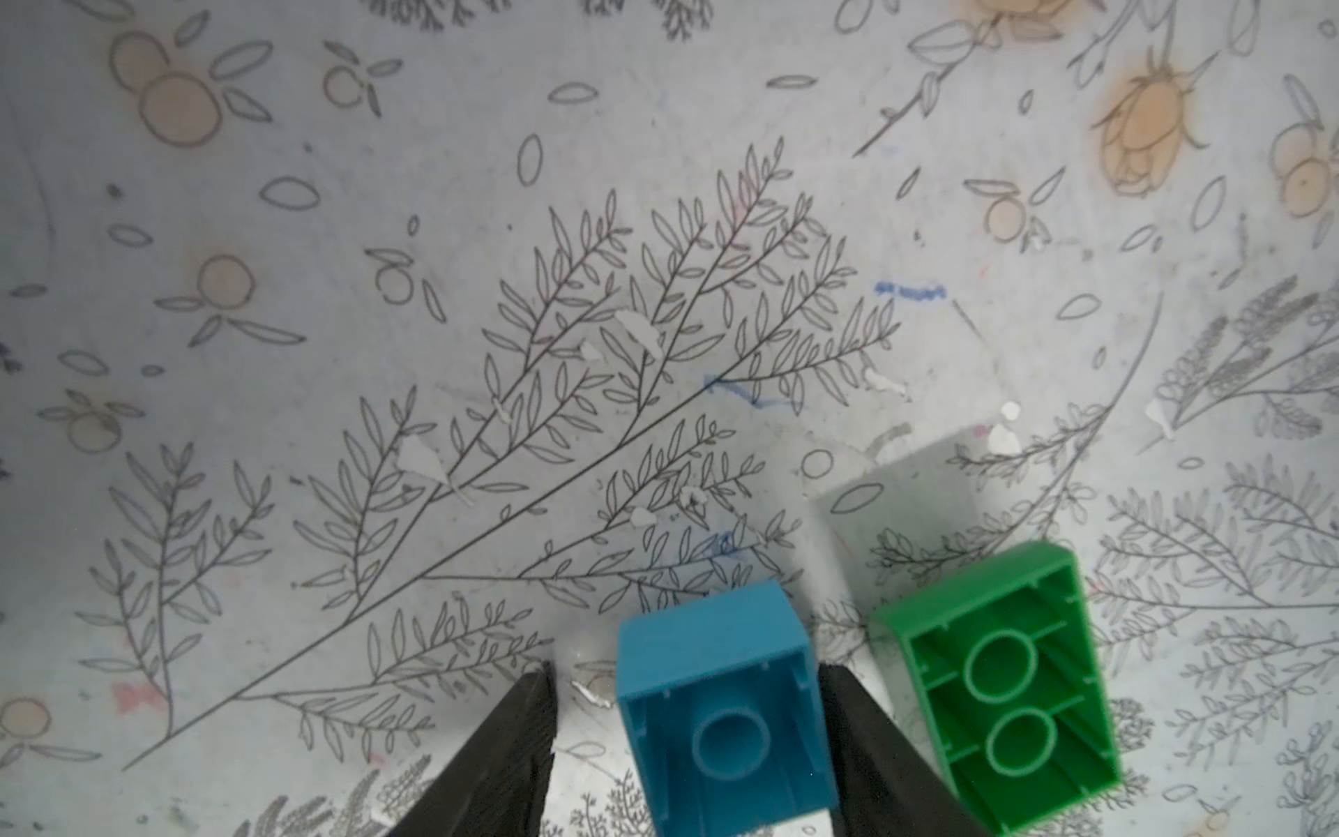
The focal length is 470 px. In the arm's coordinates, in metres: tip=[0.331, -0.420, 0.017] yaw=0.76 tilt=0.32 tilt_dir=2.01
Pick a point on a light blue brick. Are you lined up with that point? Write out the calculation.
Light blue brick: at (719, 696)
Where the gripper would land: (677, 687)
Error right in the picture ~ 0.005 m
Error up in the picture ~ 0.010 m
Picture right, in the arm's axes = (cos(yaw), sin(yaw)) = (cos(0.76), sin(0.76)) = (0.725, 0.689)
Picture up, in the arm's axes = (-sin(yaw), cos(yaw)) = (-0.689, 0.725)
Move = error right * picture right + error up * picture up = 0.005 * (0.725, 0.689) + 0.010 * (-0.689, 0.725) = (-0.003, 0.011) m
New position = tip + move = (0.331, -0.420) + (-0.003, 0.011) = (0.328, -0.409) m
Distance to move = sqrt((-0.003)**2 + 0.011**2) = 0.011 m
Lined up (within 0.02 m)? 0.011 < 0.02, so yes
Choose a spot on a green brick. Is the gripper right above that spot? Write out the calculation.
Green brick: at (1006, 673)
Where the gripper would land: (677, 687)
Error right in the picture ~ 0.059 m
Error up in the picture ~ 0.009 m
Picture right, in the arm's axes = (cos(yaw), sin(yaw)) = (cos(0.76), sin(0.76)) = (0.725, 0.689)
Picture up, in the arm's axes = (-sin(yaw), cos(yaw)) = (-0.689, 0.725)
Move = error right * picture right + error up * picture up = 0.059 * (0.725, 0.689) + 0.009 * (-0.689, 0.725) = (0.037, 0.047) m
New position = tip + move = (0.331, -0.420) + (0.037, 0.047) = (0.368, -0.373) m
Distance to move = sqrt(0.037**2 + 0.047**2) = 0.060 m
Lined up (within 0.02 m)? 0.060 >= 0.02, so no
